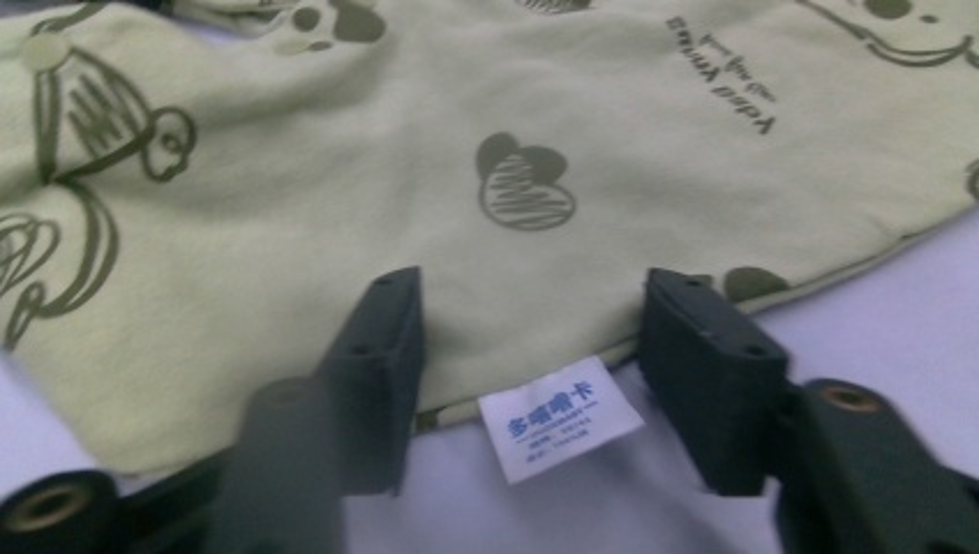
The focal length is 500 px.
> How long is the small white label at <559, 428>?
Best guess, 2.3 cm.
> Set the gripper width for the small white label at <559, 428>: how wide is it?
I'd estimate 1.4 cm.
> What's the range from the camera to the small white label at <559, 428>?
Close to 8.1 cm.
